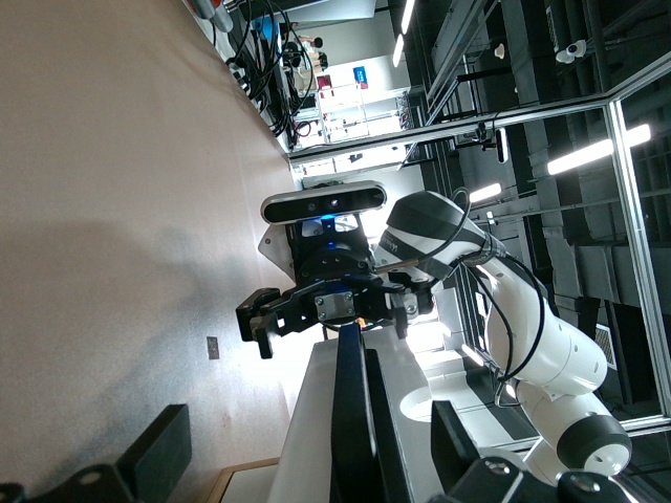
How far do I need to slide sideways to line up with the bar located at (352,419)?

Right: 1.6 centimetres

